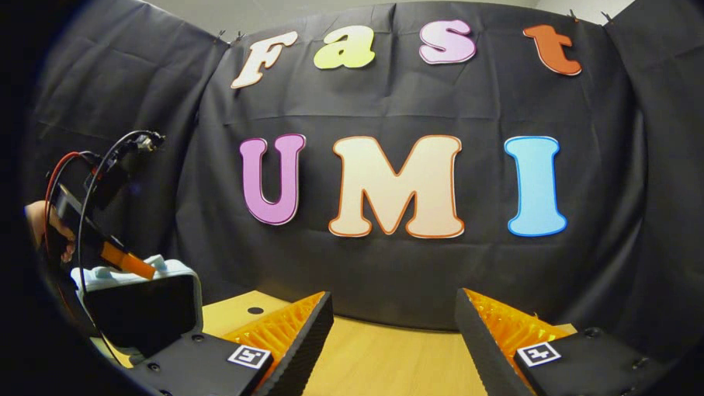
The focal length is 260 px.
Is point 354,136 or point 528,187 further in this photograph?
point 354,136

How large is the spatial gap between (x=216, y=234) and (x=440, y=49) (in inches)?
45.44

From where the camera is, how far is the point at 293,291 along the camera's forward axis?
0.795 metres

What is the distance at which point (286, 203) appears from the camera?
77.1cm

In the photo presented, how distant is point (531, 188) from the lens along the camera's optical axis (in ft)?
1.786

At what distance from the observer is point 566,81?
489mm

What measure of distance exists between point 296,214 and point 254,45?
0.999m

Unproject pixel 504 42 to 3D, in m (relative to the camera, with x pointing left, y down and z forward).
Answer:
(-0.499, -0.616, 0.580)

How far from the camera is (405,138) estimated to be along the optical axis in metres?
0.677

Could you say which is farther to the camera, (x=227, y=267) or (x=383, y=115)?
(x=227, y=267)

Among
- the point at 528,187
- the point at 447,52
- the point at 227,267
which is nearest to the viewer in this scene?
the point at 528,187

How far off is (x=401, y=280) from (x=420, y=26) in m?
1.014

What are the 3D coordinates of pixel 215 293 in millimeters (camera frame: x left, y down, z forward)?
(630, 483, 919)

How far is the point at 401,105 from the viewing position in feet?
2.277

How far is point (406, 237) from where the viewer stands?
670 mm

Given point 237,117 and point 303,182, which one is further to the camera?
point 237,117

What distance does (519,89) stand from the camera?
56.6cm

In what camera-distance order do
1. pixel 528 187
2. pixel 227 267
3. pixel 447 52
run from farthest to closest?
pixel 227 267, pixel 447 52, pixel 528 187

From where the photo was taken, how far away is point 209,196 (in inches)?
36.36

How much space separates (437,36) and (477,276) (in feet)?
2.991

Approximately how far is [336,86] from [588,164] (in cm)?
85.6

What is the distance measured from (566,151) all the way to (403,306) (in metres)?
0.703

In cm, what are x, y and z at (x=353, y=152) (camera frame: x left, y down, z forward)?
(-0.3, -15.0, 71.8)
